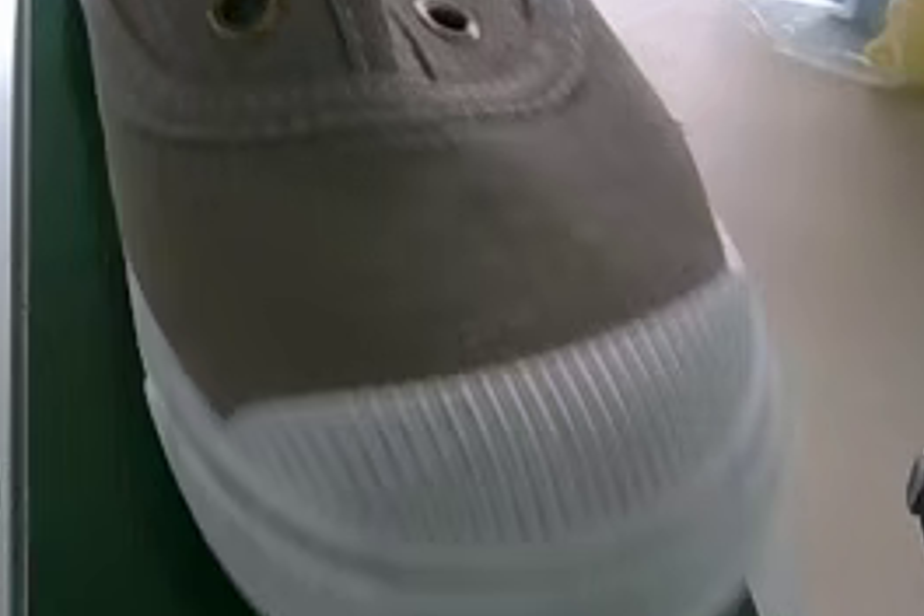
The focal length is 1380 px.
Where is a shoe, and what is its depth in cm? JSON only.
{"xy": [460, 379], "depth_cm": 12.2}
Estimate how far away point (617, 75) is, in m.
0.142
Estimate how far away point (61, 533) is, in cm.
14.2
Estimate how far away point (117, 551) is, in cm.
14.0
